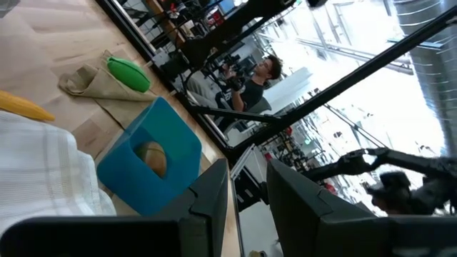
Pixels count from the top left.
Q: If the arm jogs its gripper a bit to the left in the camera image, does that move it toward or away from the brown round toy fruit at x=150, y=152?
A: toward
Q: If this photo were cut into a left photo and a right photo, which one, right or left, would the white cloth at x=48, y=175 mostly be missing from?
A: right
